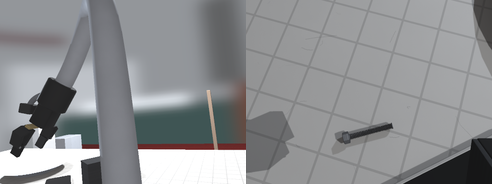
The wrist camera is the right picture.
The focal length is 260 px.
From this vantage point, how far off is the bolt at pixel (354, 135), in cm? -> 18.9 centimeters from the camera.
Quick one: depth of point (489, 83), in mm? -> Somewhere near 201 millimeters.
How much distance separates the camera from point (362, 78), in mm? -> Estimated at 207 millimeters.
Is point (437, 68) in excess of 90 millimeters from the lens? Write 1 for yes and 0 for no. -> 1
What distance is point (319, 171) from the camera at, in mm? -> Looks like 190 millimeters.
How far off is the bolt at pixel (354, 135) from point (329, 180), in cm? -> Somewhere around 3.7 centimeters.
